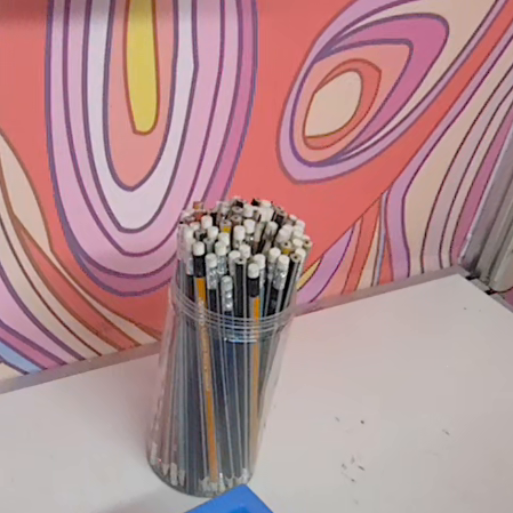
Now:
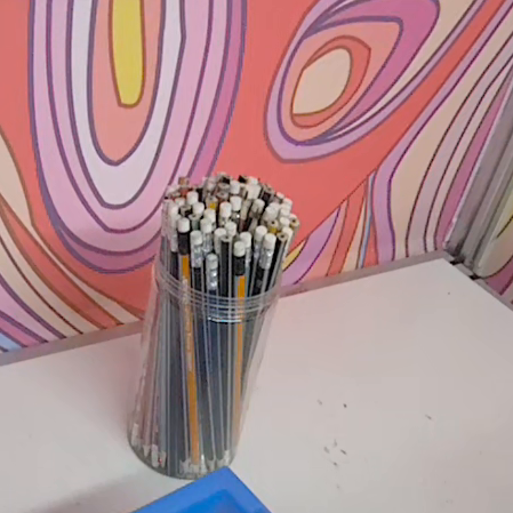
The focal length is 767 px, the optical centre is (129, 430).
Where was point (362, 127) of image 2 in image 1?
[375, 147]
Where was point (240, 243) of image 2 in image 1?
[254, 265]
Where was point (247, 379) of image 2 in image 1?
[264, 398]
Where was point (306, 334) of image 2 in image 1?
[323, 351]
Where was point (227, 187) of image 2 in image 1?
[241, 211]
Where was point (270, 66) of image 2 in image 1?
[281, 91]
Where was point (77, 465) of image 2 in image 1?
[97, 484]
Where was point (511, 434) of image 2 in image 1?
out of view
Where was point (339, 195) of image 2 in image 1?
[353, 215]
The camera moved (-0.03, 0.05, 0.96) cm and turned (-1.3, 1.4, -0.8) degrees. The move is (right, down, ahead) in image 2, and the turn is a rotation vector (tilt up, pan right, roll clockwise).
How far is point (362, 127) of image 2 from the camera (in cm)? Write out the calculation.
Match in image 1: (375, 147)
Lens distortion: small, but non-square pixels can throw off triangulation
Estimated depth: about 71.6 cm
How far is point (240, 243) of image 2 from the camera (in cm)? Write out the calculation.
Match in image 1: (254, 265)
Lens distortion: small, but non-square pixels can throw off triangulation
Estimated depth: about 44.3 cm
